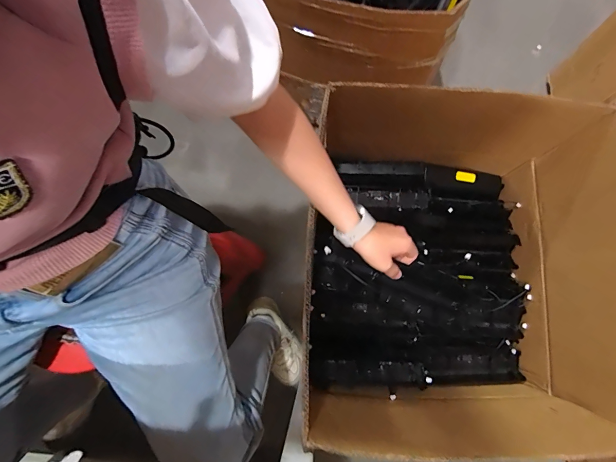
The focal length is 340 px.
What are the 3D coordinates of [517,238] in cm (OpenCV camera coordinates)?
(53.8, 2.0, 82.5)

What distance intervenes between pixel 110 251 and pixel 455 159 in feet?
2.383

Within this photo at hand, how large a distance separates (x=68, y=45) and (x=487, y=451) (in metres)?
0.602

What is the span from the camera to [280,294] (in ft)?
3.330

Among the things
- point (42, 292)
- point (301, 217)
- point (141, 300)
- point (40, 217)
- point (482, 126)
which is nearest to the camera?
point (40, 217)

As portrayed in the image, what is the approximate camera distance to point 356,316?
79.9cm

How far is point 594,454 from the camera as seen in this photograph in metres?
0.443

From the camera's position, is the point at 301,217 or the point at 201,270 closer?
the point at 201,270

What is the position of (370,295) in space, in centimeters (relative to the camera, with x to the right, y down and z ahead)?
(15.1, 15.2, 80.2)

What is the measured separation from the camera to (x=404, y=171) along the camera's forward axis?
84.4 cm

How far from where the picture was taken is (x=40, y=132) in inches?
8.22

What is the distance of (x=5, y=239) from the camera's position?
262 mm

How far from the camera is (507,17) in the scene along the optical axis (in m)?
1.141

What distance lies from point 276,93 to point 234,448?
1.707 ft

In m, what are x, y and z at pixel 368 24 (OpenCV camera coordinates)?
(0.117, -0.389, 0.629)

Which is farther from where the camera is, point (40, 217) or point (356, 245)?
point (356, 245)

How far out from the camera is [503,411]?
0.620 m

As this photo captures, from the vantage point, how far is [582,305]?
2.072 ft

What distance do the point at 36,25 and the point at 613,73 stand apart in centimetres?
126.7

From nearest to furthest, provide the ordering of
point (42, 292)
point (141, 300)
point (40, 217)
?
1. point (40, 217)
2. point (42, 292)
3. point (141, 300)

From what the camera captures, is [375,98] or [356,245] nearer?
[356,245]

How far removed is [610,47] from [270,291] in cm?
120.2

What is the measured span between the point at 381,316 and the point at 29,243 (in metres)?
0.667
